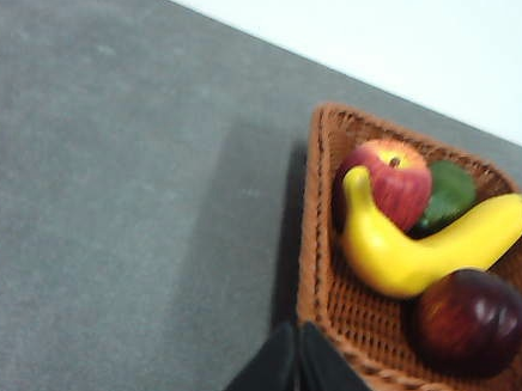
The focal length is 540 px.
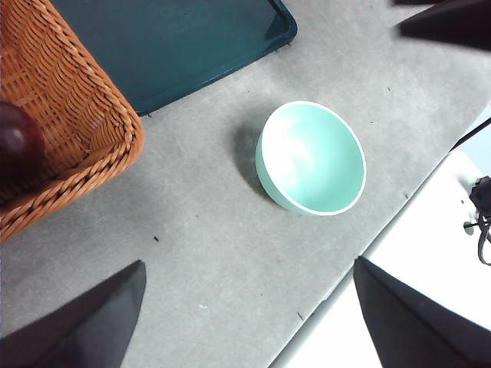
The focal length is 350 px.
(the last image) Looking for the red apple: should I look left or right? left
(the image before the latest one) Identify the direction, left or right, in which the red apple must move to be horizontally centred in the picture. left
